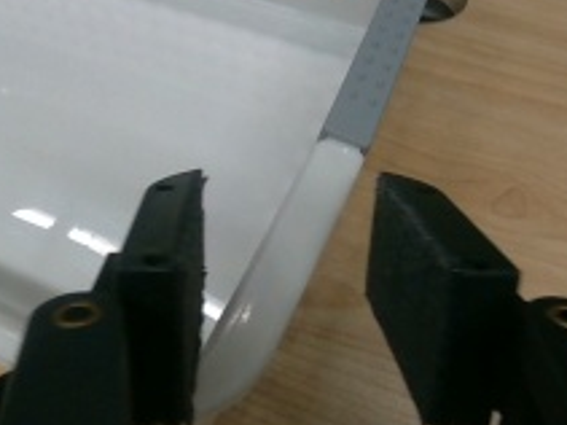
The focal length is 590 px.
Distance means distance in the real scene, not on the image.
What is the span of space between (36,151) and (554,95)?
21.1 cm

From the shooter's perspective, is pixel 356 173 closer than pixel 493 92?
Yes

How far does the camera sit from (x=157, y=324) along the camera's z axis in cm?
7.5

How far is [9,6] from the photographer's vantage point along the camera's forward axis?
260mm

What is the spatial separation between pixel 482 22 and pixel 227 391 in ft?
0.800

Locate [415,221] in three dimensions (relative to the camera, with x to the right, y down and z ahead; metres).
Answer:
(0.019, 0.001, 0.088)

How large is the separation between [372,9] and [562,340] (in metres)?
0.209

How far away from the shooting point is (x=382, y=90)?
0.433ft

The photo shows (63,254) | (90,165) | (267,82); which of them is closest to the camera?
(63,254)

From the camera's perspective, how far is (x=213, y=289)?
0.191m

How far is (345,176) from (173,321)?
5.6 centimetres

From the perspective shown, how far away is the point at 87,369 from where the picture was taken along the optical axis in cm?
6.0

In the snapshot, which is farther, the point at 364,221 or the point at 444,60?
the point at 444,60

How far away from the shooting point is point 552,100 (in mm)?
248

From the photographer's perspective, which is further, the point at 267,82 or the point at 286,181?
the point at 267,82

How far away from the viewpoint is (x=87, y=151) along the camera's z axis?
218 millimetres

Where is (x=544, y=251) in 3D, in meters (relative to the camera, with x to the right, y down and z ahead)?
(0.088, 0.013, 0.209)

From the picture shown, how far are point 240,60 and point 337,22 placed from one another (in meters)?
0.048

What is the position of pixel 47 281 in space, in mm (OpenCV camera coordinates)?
(-79, 23, 188)

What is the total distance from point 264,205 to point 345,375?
0.213 ft

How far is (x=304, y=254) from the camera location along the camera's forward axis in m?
0.109

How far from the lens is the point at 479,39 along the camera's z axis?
26.7cm

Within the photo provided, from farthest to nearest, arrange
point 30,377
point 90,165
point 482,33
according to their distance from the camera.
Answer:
1. point 482,33
2. point 90,165
3. point 30,377
